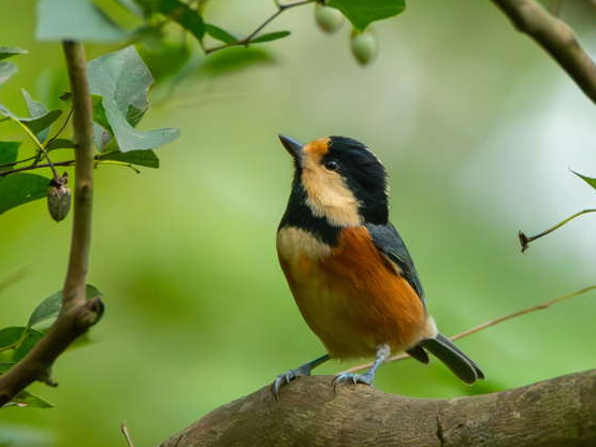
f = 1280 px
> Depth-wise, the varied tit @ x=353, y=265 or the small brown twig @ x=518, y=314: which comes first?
the small brown twig
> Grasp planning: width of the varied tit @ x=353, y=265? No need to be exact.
5 centimeters
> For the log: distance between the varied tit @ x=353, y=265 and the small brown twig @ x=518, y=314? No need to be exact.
9 centimeters
